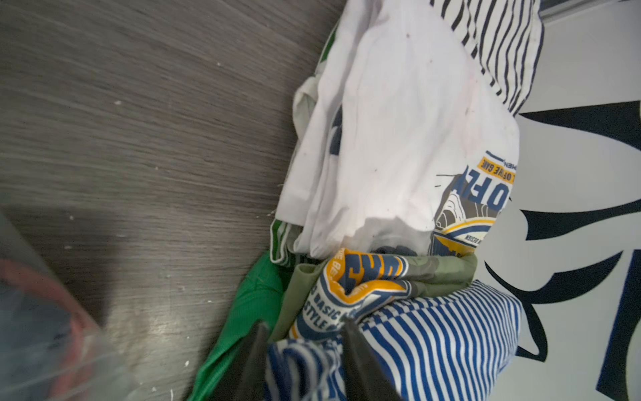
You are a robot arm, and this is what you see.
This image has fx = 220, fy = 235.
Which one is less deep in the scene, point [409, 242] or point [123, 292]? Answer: point [123, 292]
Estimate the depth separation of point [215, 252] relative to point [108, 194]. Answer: approximately 30 mm
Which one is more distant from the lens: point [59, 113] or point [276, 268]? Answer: point [276, 268]
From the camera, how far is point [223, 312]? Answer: approximately 152 mm
